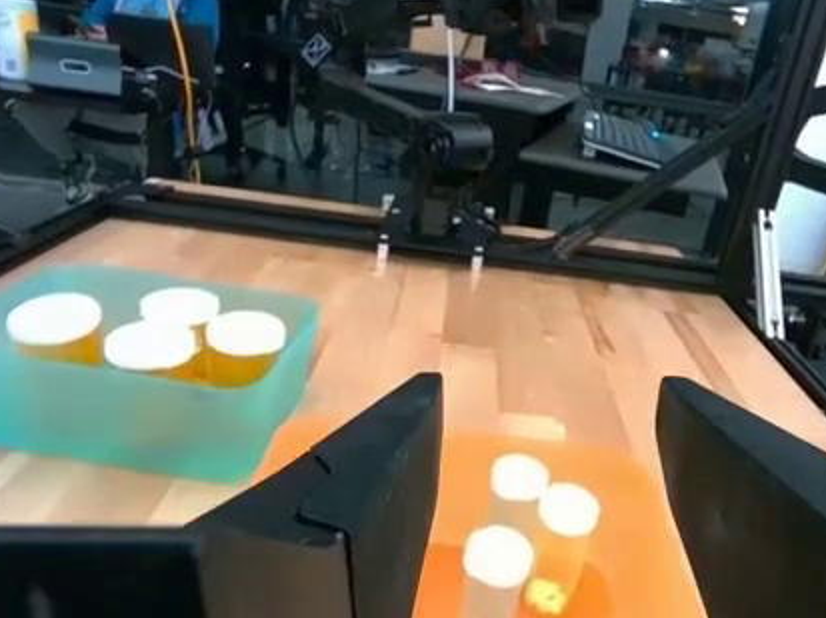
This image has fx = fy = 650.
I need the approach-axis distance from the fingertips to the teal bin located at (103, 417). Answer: 8.2 inches forward.
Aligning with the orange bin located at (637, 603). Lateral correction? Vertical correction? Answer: Move the gripper 2.5 inches right and 8.0 inches down.
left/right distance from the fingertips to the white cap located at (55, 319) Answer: Should be 10.4 inches left.
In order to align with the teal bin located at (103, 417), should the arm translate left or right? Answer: Left, that's it.
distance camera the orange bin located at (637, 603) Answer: I'd estimate 13.0 inches.
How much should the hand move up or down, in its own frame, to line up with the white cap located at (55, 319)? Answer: For the arm to point straight at the white cap located at (55, 319), its up/down shift in the gripper's own frame is 3.3 inches down.
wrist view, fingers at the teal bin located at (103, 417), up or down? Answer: That's a move down.
